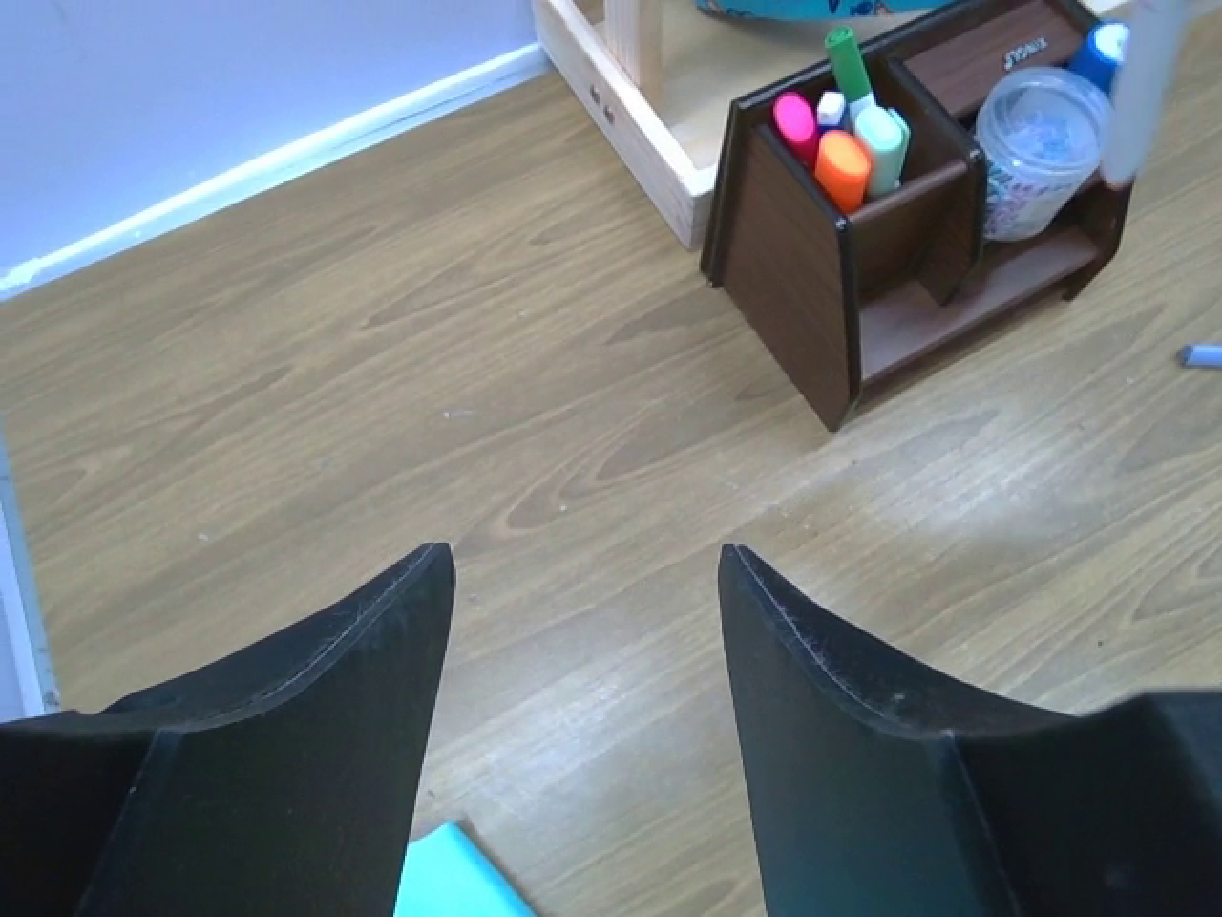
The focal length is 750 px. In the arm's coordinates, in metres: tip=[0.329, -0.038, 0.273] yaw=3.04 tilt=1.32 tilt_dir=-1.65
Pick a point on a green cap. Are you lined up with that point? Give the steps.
Green cap: at (842, 42)
Going straight down, the gripper lands at: (634, 722)
Offset right in the picture ≈ 0.099 m
Offset up in the picture ≈ 0.254 m
Picture right, in the arm's axes = (cos(yaw), sin(yaw)) = (cos(3.04), sin(3.04)) = (-0.995, 0.101)
Picture up, in the arm's axes = (-sin(yaw), cos(yaw)) = (-0.101, -0.995)
Move = offset right × picture right + offset up × picture up = 0.099 × (-0.995, 0.101) + 0.254 × (-0.101, -0.995) = (-0.124, -0.243) m
Goal = tip + move = (0.329, -0.038) + (-0.124, -0.243) = (0.205, -0.281) m
Length of the move = √((-0.124)² + (-0.243)²) = 0.273 m
Lined up (within 0.02 m)? 0.273 ≥ 0.02, so no
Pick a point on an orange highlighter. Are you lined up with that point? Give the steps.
Orange highlighter: at (842, 167)
Going straight down, the gripper lands at: (634, 722)
Offset right in the picture ≈ 0.097 m
Offset up in the picture ≈ 0.208 m
Picture right, in the arm's axes = (cos(yaw), sin(yaw)) = (cos(3.04), sin(3.04)) = (-0.995, 0.101)
Picture up, in the arm's axes = (-sin(yaw), cos(yaw)) = (-0.101, -0.995)
Move = offset right × picture right + offset up × picture up = 0.097 × (-0.995, 0.101) + 0.208 × (-0.101, -0.995) = (-0.118, -0.197) m
Goal = tip + move = (0.329, -0.038) + (-0.118, -0.197) = (0.211, -0.235) m
Length of the move = √((-0.118)² + (-0.197)²) = 0.230 m
Lined up (within 0.02 m)? 0.230 ≥ 0.02, so no
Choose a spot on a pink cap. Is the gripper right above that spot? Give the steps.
Pink cap: at (795, 123)
Going straight down, the gripper lands at: (634, 722)
Offset right in the picture ≈ 0.080 m
Offset up in the picture ≈ 0.238 m
Picture right, in the arm's axes = (cos(yaw), sin(yaw)) = (cos(3.04), sin(3.04)) = (-0.995, 0.101)
Picture up, in the arm's axes = (-sin(yaw), cos(yaw)) = (-0.101, -0.995)
Move = offset right × picture right + offset up × picture up = 0.080 × (-0.995, 0.101) + 0.238 × (-0.101, -0.995) = (-0.104, -0.229) m
Goal = tip + move = (0.329, -0.038) + (-0.104, -0.229) = (0.225, -0.267) m
Length of the move = √((-0.104)² + (-0.229)²) = 0.252 m
Lined up (within 0.02 m)? 0.252 ≥ 0.02, so no
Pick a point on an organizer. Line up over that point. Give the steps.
Organizer: at (905, 249)
Going straight down, the gripper lands at: (634, 722)
Offset right in the picture ≈ 0.146 m
Offset up in the picture ≈ 0.223 m
Picture right, in the arm's axes = (cos(yaw), sin(yaw)) = (cos(3.04), sin(3.04)) = (-0.995, 0.101)
Picture up, in the arm's axes = (-sin(yaw), cos(yaw)) = (-0.101, -0.995)
Move = offset right × picture right + offset up × picture up = 0.146 × (-0.995, 0.101) + 0.223 × (-0.101, -0.995) = (-0.168, -0.207) m
Goal = tip + move = (0.329, -0.038) + (-0.168, -0.207) = (0.161, -0.245) m
Length of the move = √((-0.168)² + (-0.207)²) = 0.267 m
Lined up to begin with (within 0.02 m)? 0.267 ≥ 0.02, so no
